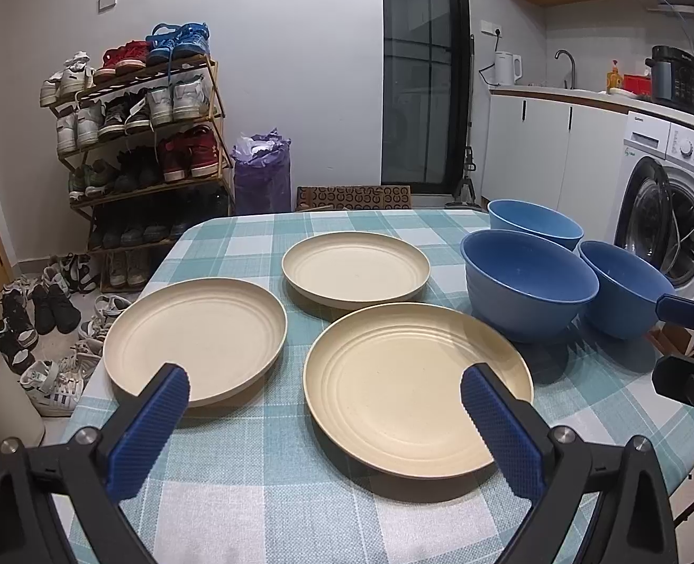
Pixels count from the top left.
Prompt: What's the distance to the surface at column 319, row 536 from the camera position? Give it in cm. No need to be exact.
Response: 16 cm.

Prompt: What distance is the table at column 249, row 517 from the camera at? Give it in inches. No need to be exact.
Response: 7 in.

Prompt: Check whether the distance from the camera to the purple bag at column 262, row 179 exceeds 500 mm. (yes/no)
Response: Yes.

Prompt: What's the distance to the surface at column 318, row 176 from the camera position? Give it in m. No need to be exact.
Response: 1.32 m.

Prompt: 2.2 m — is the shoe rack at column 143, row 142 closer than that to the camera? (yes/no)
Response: Yes.

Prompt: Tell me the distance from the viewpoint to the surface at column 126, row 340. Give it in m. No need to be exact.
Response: 0.29 m.

